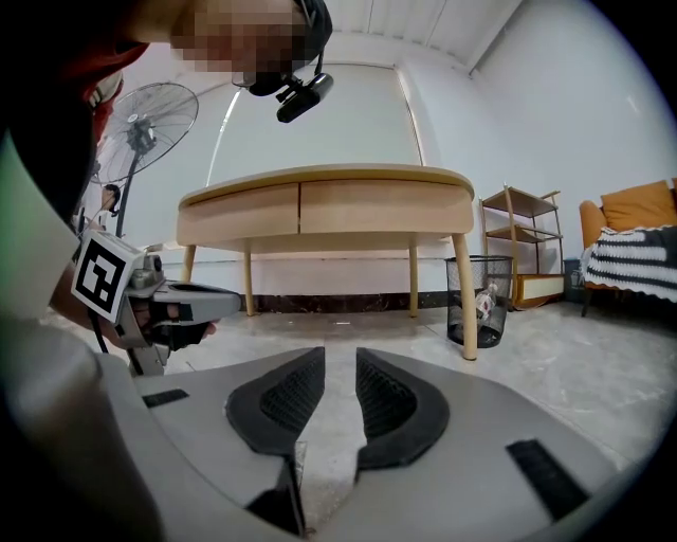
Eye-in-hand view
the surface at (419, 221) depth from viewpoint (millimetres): 313
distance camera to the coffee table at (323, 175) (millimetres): 298
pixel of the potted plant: No potted plant visible
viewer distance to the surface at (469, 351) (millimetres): 312
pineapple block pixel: No pineapple block visible
